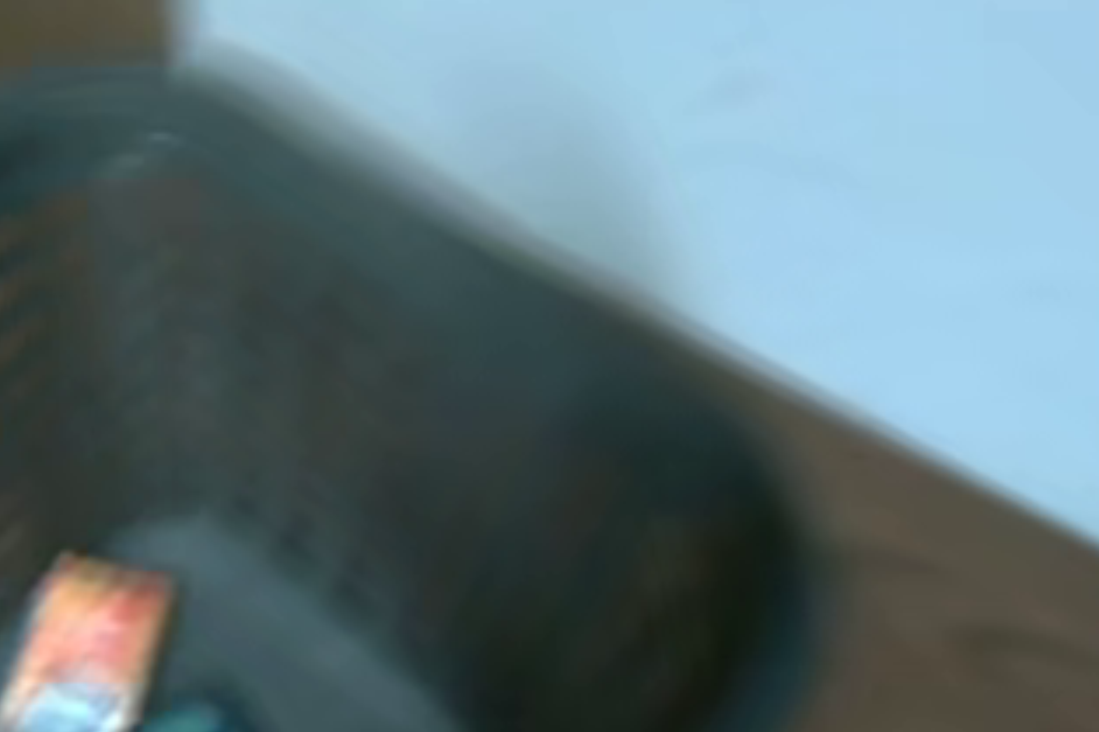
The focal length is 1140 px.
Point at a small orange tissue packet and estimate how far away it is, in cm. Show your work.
Position in the image: (68, 709)
Opposite edges: (23, 643), (147, 679)
Size in the image = sqrt((147 - 23)^2 + (679 - 643)^2) = 129 px
True size ≈ 5.5 cm
Depth = focal length * true size / size in the image = 1140 * 5.5 / 129 = 48.6 cm
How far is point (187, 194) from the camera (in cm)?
38.4
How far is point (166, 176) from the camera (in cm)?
38.3
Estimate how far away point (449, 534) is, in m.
0.432
